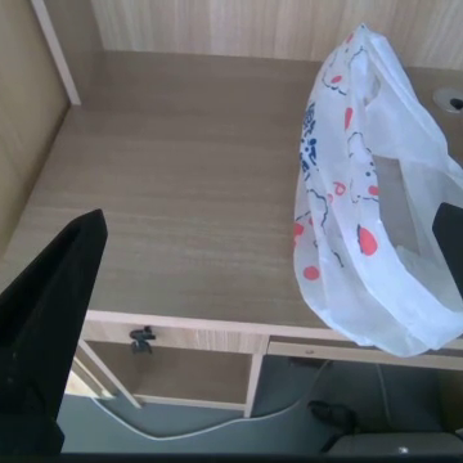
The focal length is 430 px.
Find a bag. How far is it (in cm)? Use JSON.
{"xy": [387, 256], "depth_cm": 36.0}
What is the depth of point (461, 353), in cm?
52.0
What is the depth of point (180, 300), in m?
0.449
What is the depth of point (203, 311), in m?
0.441
